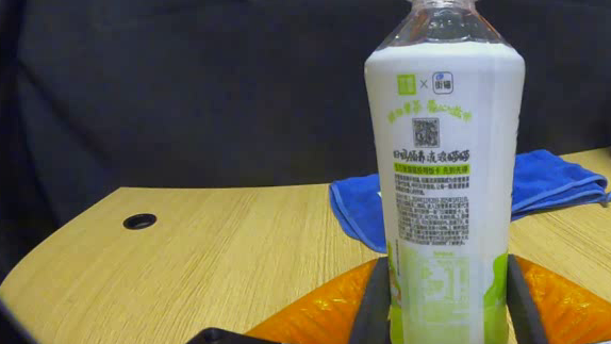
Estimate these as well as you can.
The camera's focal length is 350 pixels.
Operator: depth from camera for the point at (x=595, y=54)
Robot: 40.0 cm
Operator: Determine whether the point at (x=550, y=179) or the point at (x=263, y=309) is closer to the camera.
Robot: the point at (x=263, y=309)
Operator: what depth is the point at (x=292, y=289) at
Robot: 31.0 cm
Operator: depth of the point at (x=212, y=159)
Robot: 60.2 cm
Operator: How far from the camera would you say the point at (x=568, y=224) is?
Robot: 30.4 cm
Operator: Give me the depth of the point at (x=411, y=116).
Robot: 9.7 cm
